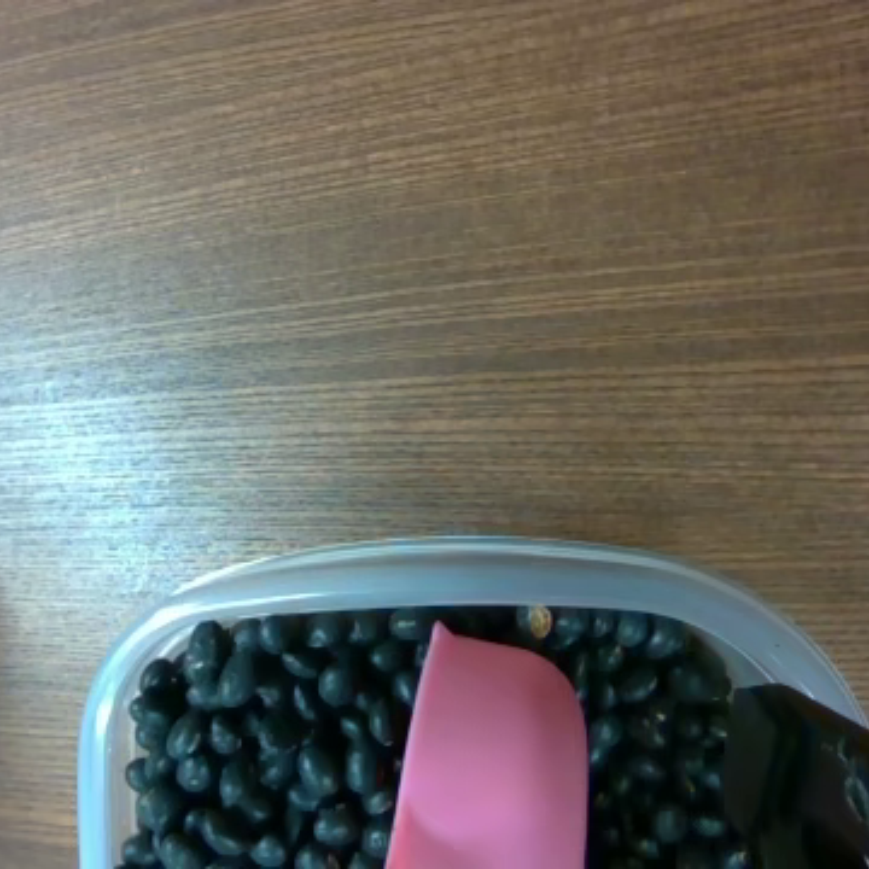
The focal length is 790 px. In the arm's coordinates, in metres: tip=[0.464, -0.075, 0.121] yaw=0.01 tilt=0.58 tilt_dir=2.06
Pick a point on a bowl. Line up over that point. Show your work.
Bowl: pixel (442, 570)
Spot straight below the gripper: (469, 629)
Gap right in the picture: about -0.003 m
Gap up in the picture: about 0.012 m
Picture right, in the arm's axes = (cos(yaw), sin(yaw)) = (cos(0.01), sin(0.01)) = (1.000, 0.010)
Picture up, in the arm's axes = (-sin(yaw), cos(yaw)) = (-0.010, 1.000)
Move = gap right * picture right + gap up * picture up = -0.003 * (1.000, 0.010) + 0.012 * (-0.010, 1.000) = (-0.003, 0.012) m
Target = tip + move = (0.464, -0.075) + (-0.003, 0.012) = (0.461, -0.063) m
Distance to move = sqrt((-0.003)^2 + 0.012^2) = 0.012 m
Lined up to begin with (within 0.02 m)? 0.012 < 0.02, so yes
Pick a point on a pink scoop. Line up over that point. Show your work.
Pink scoop: pixel (491, 792)
Spot straight below the gripper: (469, 629)
Gap right in the picture: about 0.008 m
Gap up in the picture: about -0.027 m
Picture right, in the arm's axes = (cos(yaw), sin(yaw)) = (cos(0.01), sin(0.01)) = (1.000, 0.010)
Picture up, in the arm's axes = (-sin(yaw), cos(yaw)) = (-0.010, 1.000)
Move = gap right * picture right + gap up * picture up = 0.008 * (1.000, 0.010) + (-0.027) * (-0.010, 1.000) = (0.008, -0.027) m
Target = tip + move = (0.464, -0.075) + (0.008, -0.027) = (0.472, -0.102) m
Distance to move = sqrt(0.008^2 + (-0.027)^2) = 0.028 m
Lined up to begin with (within 0.02 m)? 0.028 >= 0.02, so no
